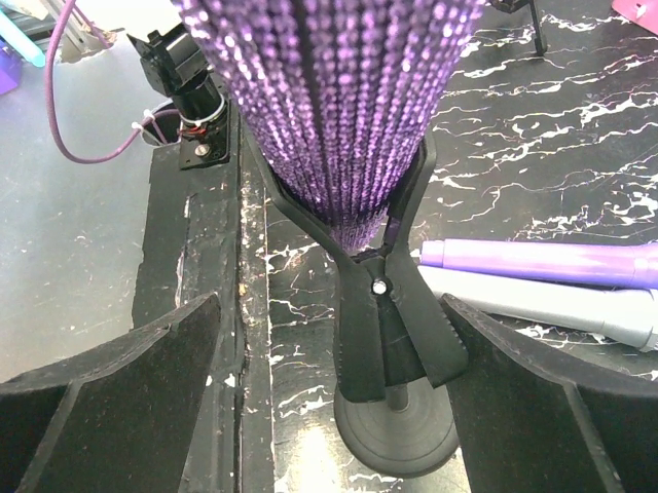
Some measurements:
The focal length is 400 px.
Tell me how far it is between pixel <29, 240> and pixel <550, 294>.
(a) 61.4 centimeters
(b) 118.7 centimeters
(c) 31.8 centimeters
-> a
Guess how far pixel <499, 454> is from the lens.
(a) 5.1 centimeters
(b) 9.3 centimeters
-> b
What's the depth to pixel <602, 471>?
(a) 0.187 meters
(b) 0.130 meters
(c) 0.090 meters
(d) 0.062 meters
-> d
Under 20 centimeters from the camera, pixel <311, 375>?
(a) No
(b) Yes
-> a
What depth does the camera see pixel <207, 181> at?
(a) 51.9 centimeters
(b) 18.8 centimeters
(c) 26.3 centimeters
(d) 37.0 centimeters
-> a
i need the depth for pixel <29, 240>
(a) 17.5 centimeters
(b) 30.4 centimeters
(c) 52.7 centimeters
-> c
